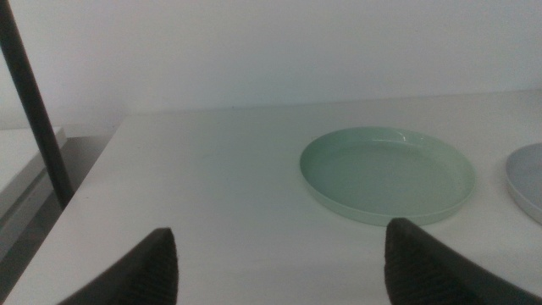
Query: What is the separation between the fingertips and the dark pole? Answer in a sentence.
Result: The distance from the fingertips to the dark pole is 13.8 in.
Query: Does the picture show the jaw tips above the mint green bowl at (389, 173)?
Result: No.
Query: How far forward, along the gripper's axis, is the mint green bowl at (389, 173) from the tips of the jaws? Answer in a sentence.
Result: Depth-wise, along the approach, the mint green bowl lies in front of the fingers by 11.6 in.
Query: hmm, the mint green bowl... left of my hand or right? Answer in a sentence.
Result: To line up with the mint green bowl, the gripper must shift right.
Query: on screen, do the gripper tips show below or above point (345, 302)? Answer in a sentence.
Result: In the photo, the gripper tips are above point (345, 302).
